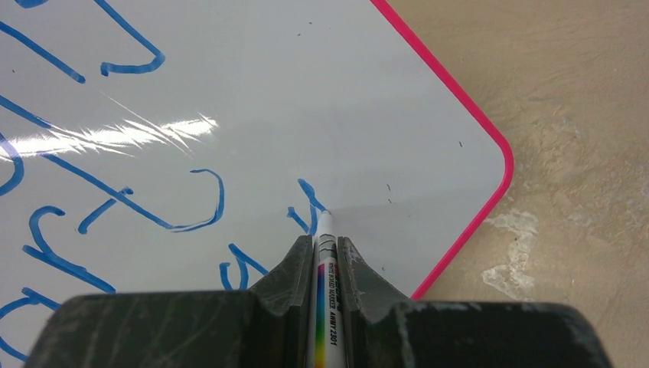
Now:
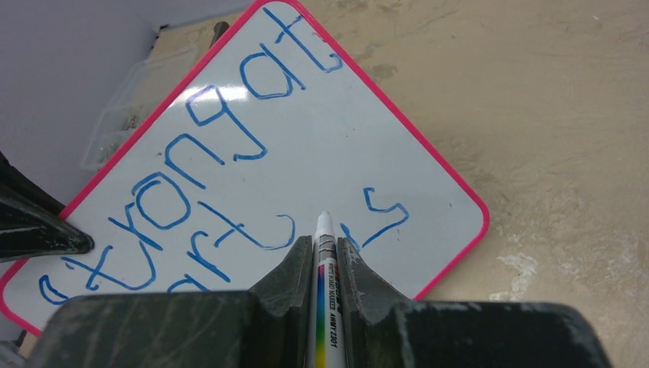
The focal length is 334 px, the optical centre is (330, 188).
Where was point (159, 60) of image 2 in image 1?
out of view
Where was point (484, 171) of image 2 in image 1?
hidden
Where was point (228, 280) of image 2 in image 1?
hidden
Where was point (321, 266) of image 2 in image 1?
moved
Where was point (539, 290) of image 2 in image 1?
[545, 255]
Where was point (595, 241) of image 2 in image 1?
[605, 178]
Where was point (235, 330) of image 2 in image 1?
on the gripper
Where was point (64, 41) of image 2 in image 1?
out of view
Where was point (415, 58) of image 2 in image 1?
out of view
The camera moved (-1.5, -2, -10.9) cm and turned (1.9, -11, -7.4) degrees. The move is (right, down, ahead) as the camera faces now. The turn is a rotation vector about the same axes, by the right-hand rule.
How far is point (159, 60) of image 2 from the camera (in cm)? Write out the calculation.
In image 1: out of view, so can't triangulate
Estimated depth ~ 72.0 cm
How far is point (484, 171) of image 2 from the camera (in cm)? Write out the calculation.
In image 1: hidden, so can't triangulate
Estimated depth ~ 34.5 cm
